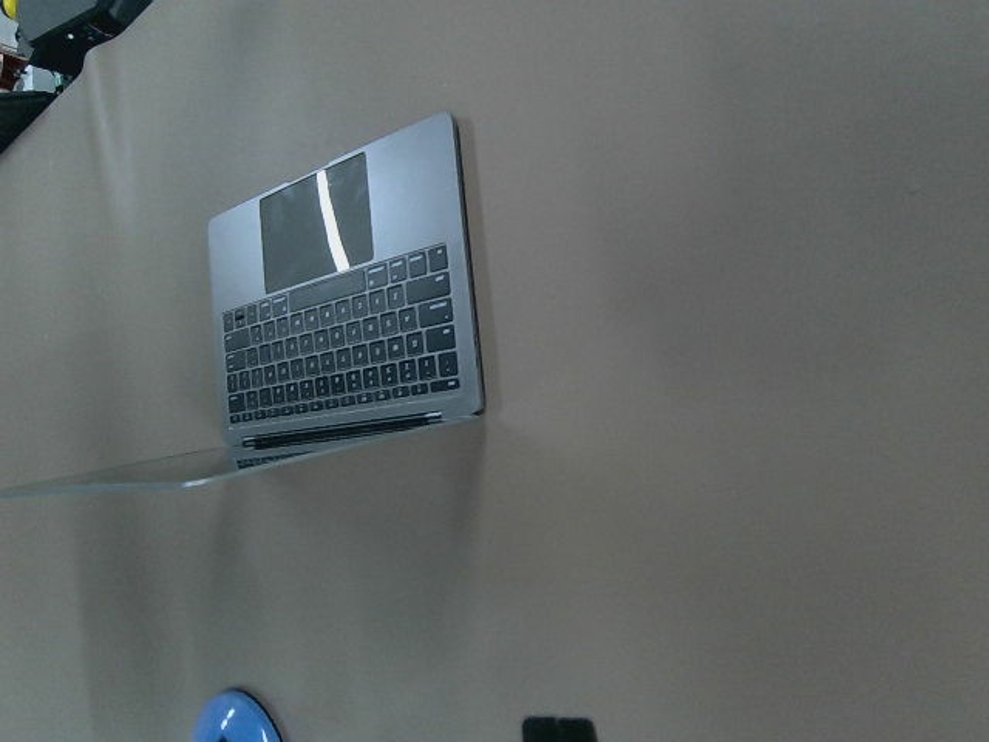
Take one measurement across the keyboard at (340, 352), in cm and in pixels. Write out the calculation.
Actual span ≈ 10.3 cm
Opposite edges: (328, 278), (349, 407)
Span in the image = √((349 − 328)² + (407 − 278)²) = 131 px
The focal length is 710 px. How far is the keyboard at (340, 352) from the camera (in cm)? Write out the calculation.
Depth = focal length × actual span / span in the image = 710 × 10.3 / 131 = 55.8 cm
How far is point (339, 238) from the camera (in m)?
0.557
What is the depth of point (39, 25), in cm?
86.9
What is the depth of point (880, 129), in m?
0.337
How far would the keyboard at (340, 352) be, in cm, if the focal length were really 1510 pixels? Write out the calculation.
Depth = focal length × actual span / span in the image = 1510 × 10.3 / 131 = 118.7 cm
